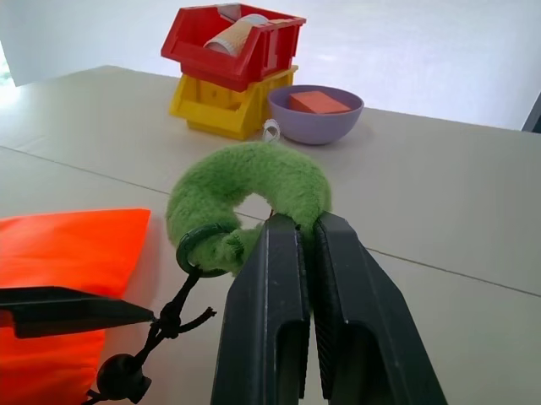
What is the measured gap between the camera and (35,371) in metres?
0.168

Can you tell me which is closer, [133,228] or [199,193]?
[199,193]

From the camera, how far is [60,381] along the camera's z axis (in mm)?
169

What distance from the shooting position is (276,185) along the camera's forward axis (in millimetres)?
104

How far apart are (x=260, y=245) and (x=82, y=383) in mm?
161

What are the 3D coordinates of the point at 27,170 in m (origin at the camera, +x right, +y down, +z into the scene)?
(-0.283, -0.037, 0.392)

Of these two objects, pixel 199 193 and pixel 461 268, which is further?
pixel 461 268

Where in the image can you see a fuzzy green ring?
(246, 190)

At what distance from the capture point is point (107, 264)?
0.238m

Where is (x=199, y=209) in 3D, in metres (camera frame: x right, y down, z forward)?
(-0.021, 0.002, 0.108)

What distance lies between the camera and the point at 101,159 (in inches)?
16.40

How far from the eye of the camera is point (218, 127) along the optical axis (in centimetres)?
46.7

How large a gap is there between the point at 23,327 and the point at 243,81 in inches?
14.83

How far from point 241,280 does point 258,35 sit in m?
0.427

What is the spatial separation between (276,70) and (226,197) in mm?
449

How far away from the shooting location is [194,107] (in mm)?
470

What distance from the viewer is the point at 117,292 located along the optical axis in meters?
0.222

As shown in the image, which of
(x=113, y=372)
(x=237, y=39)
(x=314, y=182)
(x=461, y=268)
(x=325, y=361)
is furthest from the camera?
(x=237, y=39)
